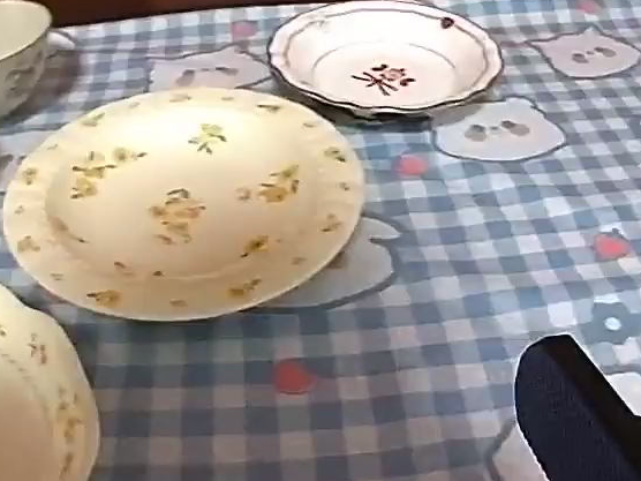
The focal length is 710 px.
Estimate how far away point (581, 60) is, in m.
0.55
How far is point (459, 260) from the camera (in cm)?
38.0
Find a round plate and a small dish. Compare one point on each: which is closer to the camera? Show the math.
Round plate: at (189, 204), depth ~ 42.9 cm
Small dish: at (375, 59), depth ~ 55.9 cm
Depths: 42.9 < 55.9
Closer: round plate
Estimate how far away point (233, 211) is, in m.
0.42
